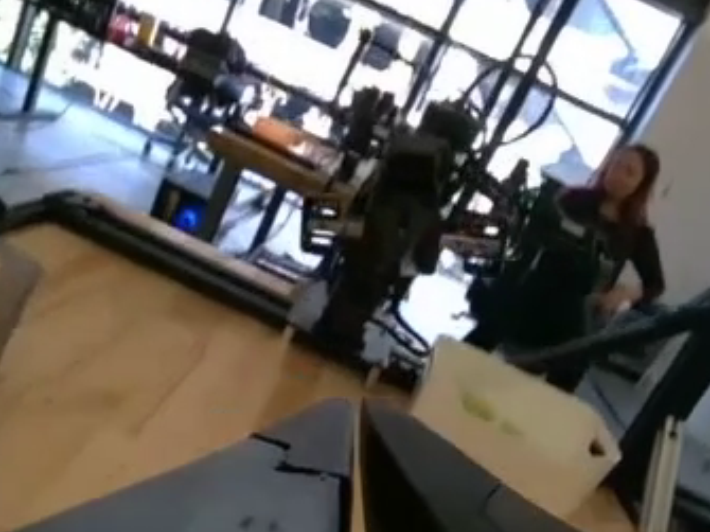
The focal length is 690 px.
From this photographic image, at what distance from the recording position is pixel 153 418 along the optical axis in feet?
1.653

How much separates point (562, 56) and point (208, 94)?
7.856 ft

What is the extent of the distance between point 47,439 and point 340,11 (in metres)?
4.476

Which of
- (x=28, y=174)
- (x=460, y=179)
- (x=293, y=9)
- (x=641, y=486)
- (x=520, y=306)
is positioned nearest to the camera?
(x=460, y=179)

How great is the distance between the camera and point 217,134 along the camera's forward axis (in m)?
2.110

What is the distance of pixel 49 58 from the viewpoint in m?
4.647

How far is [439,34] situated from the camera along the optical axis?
180.99 inches

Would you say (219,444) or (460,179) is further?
(460,179)

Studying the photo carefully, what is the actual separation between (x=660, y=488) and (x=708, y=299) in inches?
8.13

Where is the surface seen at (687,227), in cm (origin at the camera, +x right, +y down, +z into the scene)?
(216.8, -24.1, 473.4)

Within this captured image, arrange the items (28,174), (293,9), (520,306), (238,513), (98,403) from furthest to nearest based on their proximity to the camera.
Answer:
1. (293,9)
2. (28,174)
3. (520,306)
4. (98,403)
5. (238,513)

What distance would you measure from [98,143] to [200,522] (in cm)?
505.9

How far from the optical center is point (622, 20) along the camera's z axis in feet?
15.647

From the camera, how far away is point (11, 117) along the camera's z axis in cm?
431.6

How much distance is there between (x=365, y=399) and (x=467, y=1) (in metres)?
4.336

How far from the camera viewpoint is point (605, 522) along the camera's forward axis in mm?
716

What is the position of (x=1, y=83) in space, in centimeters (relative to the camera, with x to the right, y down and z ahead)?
(-246.6, -127.0, 463.6)

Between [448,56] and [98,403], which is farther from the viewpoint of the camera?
[448,56]

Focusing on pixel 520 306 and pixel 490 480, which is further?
pixel 520 306

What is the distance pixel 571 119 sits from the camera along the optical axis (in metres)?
4.869

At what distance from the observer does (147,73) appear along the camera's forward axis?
471.8 centimetres

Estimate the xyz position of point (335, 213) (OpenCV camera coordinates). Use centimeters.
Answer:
(-1.9, -4.8, 63.7)
